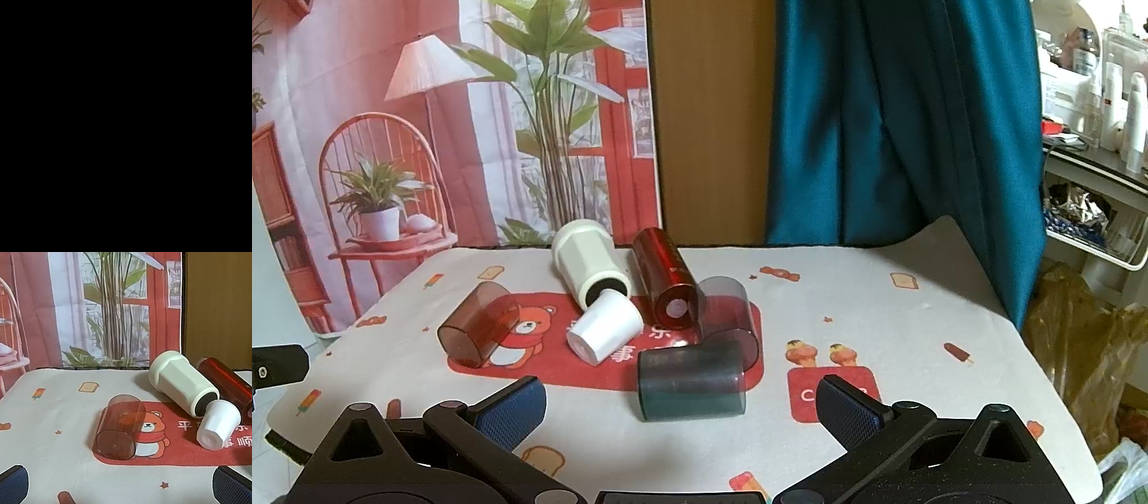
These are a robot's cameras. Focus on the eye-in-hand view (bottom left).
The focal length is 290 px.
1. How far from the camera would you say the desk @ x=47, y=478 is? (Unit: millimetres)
Around 418 mm.
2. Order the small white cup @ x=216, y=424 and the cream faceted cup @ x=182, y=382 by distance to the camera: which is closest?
The small white cup, I think.
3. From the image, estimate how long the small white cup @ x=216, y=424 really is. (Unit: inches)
Roughly 3.4 in.
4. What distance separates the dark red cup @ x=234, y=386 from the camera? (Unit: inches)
That's 20.6 in.
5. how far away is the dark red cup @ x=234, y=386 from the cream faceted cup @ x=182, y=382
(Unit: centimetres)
Just about 10.7 cm.
